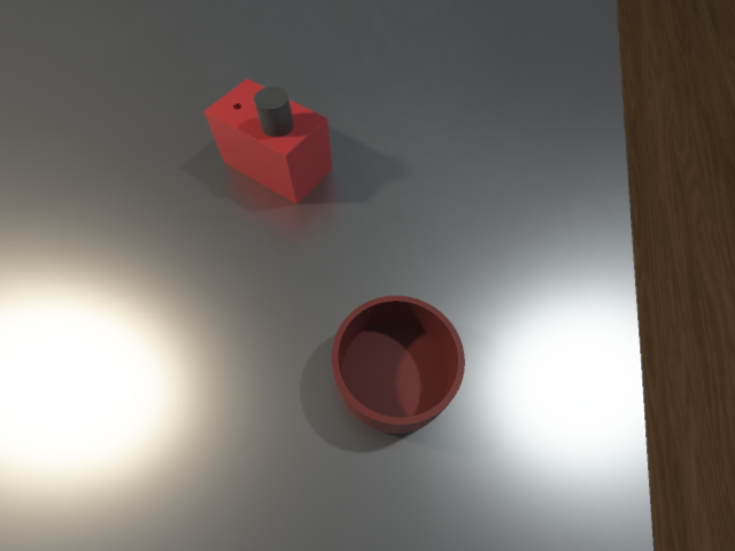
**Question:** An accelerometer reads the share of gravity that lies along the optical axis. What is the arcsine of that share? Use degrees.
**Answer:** 60 deg

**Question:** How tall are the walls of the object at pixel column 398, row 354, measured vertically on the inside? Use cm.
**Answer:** 3cm

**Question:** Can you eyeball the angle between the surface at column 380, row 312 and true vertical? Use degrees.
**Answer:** 1 deg

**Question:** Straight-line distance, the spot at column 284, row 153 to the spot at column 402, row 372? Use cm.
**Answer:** 17cm

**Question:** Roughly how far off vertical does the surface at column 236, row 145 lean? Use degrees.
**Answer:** 0 deg

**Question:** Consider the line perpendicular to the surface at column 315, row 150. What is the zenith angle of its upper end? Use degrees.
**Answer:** 90 deg

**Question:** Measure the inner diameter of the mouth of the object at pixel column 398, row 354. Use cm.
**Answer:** 7cm

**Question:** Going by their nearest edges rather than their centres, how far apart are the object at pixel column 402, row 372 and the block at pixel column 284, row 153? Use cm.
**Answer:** 12cm

